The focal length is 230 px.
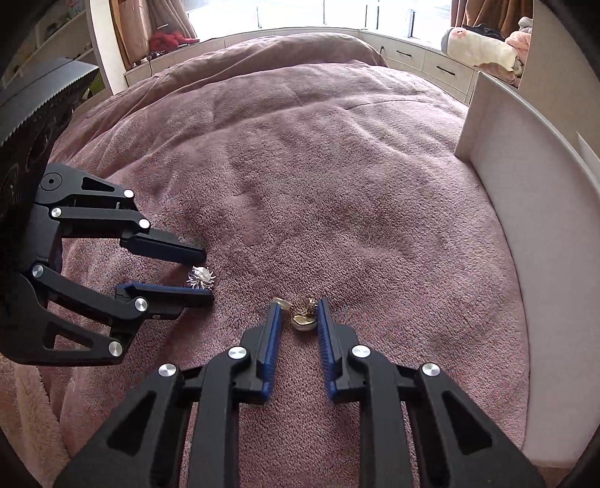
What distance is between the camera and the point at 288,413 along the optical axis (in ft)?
0.294

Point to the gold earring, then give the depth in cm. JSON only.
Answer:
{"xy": [303, 314], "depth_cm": 11.8}

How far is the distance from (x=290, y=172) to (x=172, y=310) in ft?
0.439

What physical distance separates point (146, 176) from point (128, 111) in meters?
0.266

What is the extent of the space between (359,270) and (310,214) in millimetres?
51

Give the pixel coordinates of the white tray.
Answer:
(533,210)

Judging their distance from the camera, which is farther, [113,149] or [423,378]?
[113,149]

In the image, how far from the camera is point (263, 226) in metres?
0.152

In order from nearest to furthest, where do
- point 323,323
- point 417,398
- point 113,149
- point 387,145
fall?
point 417,398, point 323,323, point 387,145, point 113,149

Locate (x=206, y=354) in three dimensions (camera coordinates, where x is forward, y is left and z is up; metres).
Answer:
(0.109, 0.051, -0.057)

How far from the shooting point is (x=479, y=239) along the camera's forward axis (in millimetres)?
127

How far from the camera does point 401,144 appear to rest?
0.189m

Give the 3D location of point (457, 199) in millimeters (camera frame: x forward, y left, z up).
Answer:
(147, -124, 40)

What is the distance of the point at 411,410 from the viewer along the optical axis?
58 mm

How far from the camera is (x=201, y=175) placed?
0.184m

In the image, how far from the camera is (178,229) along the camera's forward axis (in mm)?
155

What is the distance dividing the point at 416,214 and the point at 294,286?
0.096 m

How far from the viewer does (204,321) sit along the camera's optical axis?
12.0 centimetres

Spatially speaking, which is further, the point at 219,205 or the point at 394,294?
the point at 219,205
